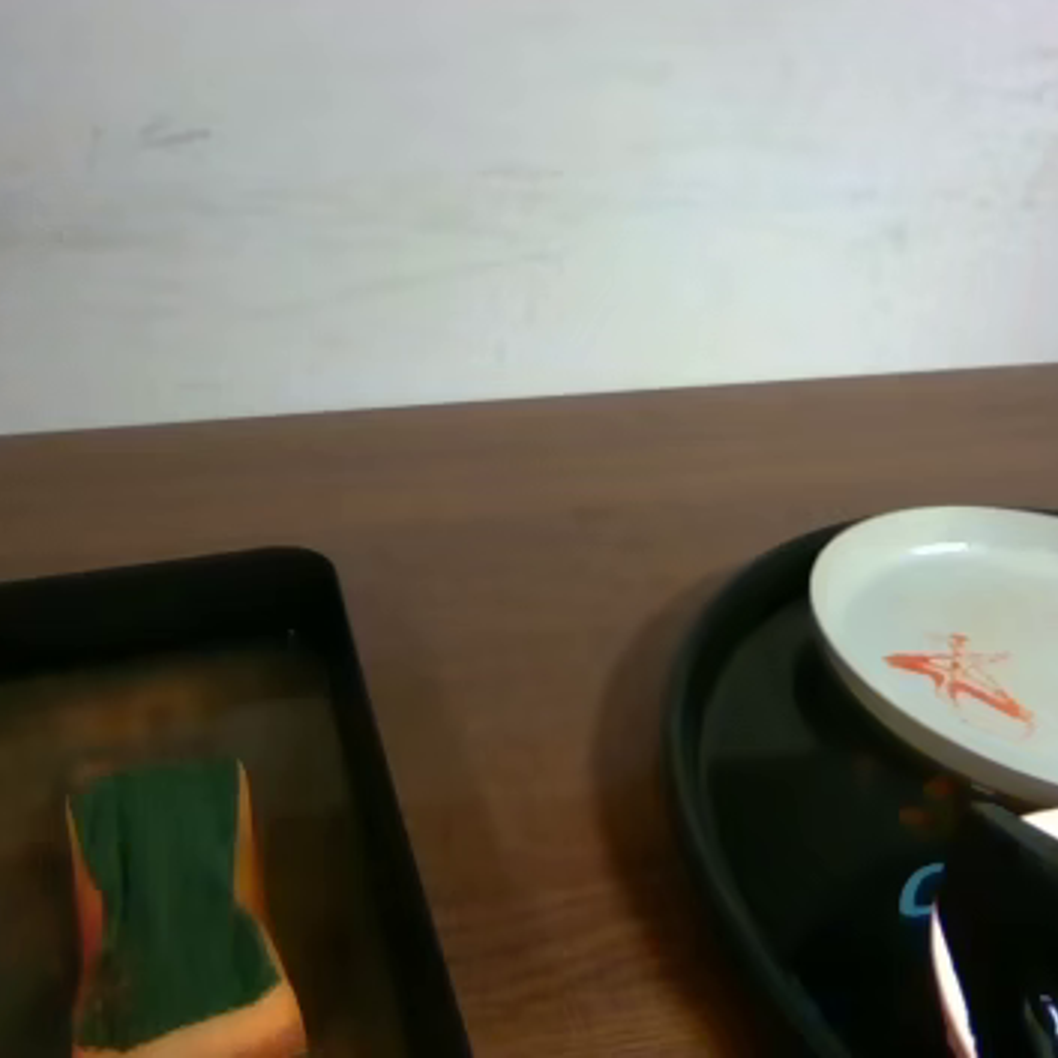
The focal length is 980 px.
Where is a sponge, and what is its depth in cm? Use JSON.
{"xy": [184, 996], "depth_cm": 23.3}
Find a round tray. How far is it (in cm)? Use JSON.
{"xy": [816, 807], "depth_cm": 32.8}
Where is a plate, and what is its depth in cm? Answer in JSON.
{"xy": [1044, 648], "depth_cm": 39.7}
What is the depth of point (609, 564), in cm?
46.7
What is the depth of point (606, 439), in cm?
58.9
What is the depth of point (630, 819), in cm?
32.6
